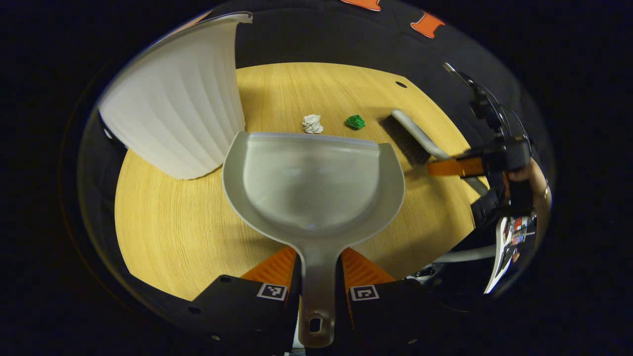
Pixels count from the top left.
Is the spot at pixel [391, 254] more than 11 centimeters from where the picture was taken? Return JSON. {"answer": true}
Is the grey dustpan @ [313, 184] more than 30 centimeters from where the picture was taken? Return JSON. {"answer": false}
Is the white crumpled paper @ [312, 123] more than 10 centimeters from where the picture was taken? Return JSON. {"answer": true}
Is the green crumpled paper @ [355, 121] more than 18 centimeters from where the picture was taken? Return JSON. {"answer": true}
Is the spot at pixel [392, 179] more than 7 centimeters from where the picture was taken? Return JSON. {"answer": true}
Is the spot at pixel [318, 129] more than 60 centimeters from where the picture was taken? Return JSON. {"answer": false}
